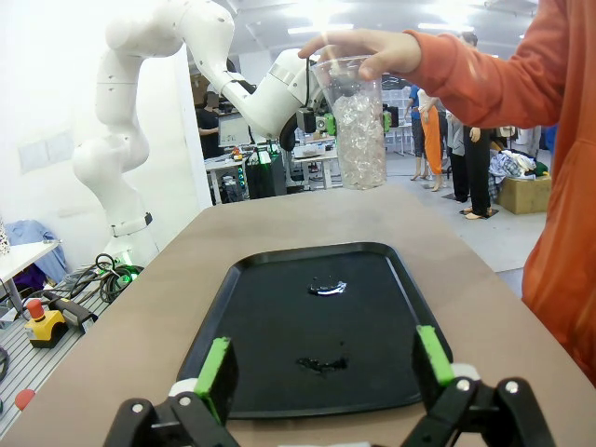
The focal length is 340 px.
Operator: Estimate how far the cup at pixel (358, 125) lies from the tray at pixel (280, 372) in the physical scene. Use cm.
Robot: Approximately 26.0cm.
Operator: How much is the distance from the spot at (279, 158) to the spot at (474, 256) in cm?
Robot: Approximately 310.7cm.
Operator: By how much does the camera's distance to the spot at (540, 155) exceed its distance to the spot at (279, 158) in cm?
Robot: Approximately 70.1cm.
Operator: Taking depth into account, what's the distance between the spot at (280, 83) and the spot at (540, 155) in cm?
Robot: Approximately 532.6cm.
